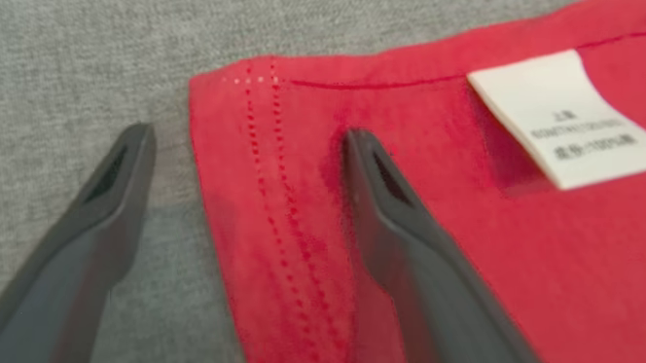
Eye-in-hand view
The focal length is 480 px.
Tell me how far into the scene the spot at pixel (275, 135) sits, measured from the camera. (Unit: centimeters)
9.5 cm
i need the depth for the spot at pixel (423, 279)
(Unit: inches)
3.0 in
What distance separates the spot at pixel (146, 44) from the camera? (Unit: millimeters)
90 mm
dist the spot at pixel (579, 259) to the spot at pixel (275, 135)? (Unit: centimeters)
6.7 cm
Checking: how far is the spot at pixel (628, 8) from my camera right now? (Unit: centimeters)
12.3 cm
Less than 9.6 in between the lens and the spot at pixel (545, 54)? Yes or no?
yes
